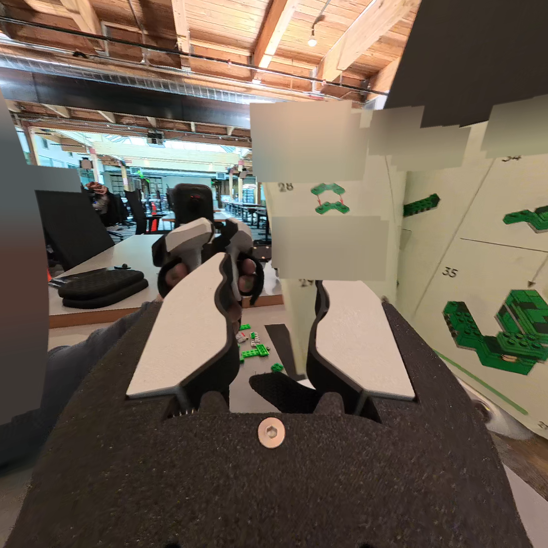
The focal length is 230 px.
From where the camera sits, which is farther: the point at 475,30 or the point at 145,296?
the point at 145,296

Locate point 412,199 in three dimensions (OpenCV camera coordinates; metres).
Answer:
(0.127, -0.069, 0.212)

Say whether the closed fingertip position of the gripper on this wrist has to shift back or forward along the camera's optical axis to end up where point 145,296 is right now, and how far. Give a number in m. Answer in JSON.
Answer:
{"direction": "forward", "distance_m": 0.455}

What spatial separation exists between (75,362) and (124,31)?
5.63m

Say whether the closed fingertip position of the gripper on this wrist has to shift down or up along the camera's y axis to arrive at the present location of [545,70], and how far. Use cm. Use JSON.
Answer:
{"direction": "up", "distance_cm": 12.2}

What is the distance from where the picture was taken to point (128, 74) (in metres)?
3.51

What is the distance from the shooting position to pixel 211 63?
416.5 cm

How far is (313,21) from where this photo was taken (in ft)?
10.72

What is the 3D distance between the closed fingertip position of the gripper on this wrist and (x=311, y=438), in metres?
0.10

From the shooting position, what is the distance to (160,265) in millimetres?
206

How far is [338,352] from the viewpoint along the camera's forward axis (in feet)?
0.23

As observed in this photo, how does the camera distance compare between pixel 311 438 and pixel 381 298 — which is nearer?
pixel 311 438

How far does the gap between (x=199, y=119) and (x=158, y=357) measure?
5556 mm

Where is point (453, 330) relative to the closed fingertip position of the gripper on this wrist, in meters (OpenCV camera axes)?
(0.122, 0.048, 0.013)

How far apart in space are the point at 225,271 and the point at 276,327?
0.43 meters

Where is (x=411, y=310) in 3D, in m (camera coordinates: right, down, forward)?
(0.111, 0.030, 0.185)

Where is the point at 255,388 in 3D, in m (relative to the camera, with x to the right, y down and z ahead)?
(-0.016, 0.102, 0.205)

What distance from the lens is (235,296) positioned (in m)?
0.20

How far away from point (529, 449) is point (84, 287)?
0.72 metres

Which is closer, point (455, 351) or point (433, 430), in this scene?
point (433, 430)

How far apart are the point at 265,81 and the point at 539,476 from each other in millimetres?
5616

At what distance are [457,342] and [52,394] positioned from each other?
0.37 m

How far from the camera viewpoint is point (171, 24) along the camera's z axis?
345.3 cm

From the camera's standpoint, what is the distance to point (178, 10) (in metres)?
2.75

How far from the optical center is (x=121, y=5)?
317.4 centimetres

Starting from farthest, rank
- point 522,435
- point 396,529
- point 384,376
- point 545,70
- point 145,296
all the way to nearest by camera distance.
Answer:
point 145,296
point 545,70
point 522,435
point 384,376
point 396,529

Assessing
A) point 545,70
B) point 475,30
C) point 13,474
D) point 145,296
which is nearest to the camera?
point 545,70
